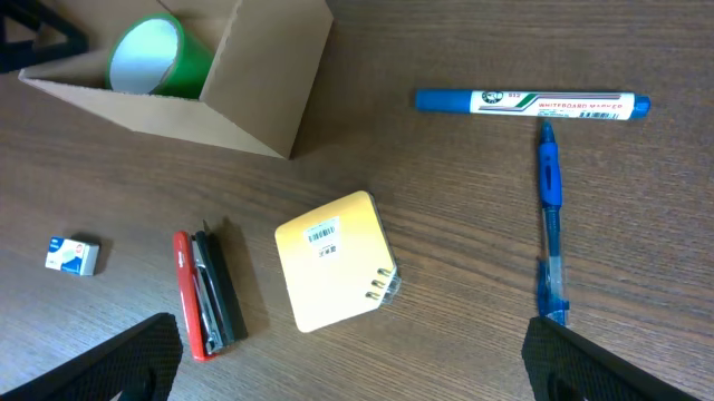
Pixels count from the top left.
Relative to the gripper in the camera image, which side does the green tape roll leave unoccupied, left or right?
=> right
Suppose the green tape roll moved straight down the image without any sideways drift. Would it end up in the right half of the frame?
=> no
